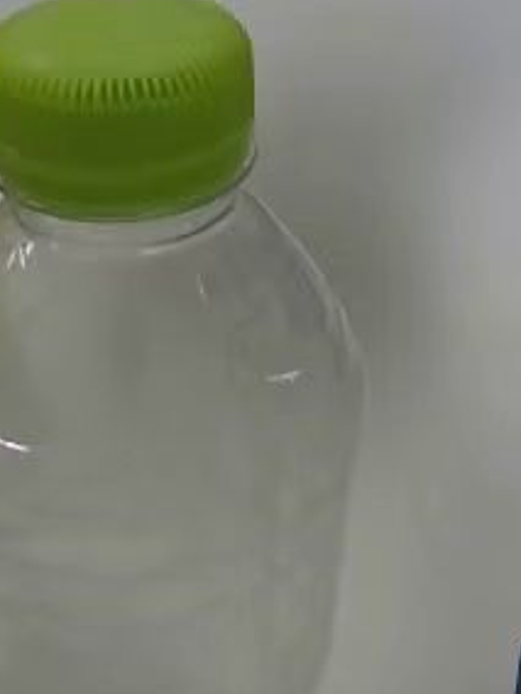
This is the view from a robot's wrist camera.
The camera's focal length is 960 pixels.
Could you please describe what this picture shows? The picture shows a close-up of the upper part of a transparent plastic bottle with a ridged bright green screw cap, set against a plain greyish background.
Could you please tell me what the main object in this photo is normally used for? Holding drinks or other liquids
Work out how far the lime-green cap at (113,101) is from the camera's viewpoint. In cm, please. 9.8 cm
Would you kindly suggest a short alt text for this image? Clear plastic bottle with a green cap
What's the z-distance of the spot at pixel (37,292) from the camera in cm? 11.1 cm
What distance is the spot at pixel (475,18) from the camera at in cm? 67.2 cm
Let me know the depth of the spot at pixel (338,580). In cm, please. 29.9 cm
